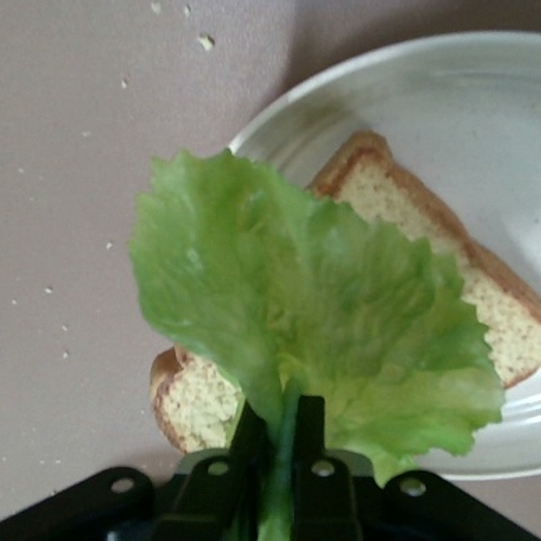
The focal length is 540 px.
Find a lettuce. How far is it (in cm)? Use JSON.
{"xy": [308, 299], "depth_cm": 14.2}
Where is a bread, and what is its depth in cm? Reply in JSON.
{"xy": [194, 400], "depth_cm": 20.4}
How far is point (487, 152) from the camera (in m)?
0.18
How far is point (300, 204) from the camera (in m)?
0.14
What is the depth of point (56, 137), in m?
0.20
